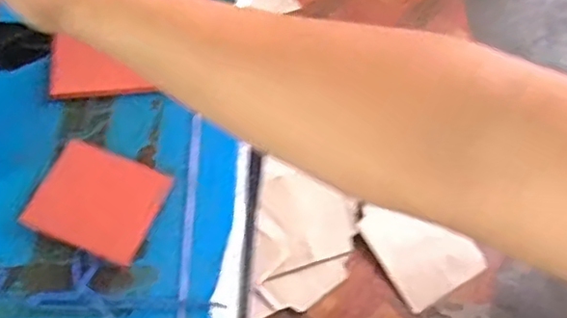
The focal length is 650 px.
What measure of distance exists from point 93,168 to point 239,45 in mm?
238

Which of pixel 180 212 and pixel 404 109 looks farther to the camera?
pixel 180 212

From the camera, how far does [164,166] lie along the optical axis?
524 millimetres

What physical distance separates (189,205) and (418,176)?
244 mm

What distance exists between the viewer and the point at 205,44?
0.340m

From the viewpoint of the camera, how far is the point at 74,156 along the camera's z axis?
1.706 ft

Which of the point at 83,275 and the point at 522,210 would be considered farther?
the point at 83,275

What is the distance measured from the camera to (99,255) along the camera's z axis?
48.8 cm

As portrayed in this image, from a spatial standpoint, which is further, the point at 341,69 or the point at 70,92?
the point at 70,92

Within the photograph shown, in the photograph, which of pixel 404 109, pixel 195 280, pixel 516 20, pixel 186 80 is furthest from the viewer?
pixel 516 20

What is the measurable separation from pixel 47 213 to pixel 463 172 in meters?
0.334

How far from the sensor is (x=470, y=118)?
0.961 ft

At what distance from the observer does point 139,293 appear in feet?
1.565

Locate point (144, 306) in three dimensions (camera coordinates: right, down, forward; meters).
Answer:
(-0.102, 0.108, 0.470)

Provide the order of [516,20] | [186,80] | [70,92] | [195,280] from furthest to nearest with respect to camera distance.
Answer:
1. [516,20]
2. [70,92]
3. [195,280]
4. [186,80]

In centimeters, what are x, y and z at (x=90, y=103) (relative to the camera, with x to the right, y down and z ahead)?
(-16.6, -4.8, 55.2)

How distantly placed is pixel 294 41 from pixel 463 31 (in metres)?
1.567

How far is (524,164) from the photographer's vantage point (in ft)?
0.923

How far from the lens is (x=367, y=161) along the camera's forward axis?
12.43 inches

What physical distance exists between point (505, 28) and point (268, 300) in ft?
3.535

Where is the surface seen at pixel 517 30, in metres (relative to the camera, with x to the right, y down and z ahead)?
(0.676, -0.372, 1.876)

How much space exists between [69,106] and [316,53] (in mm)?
309

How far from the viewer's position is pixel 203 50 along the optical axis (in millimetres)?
341
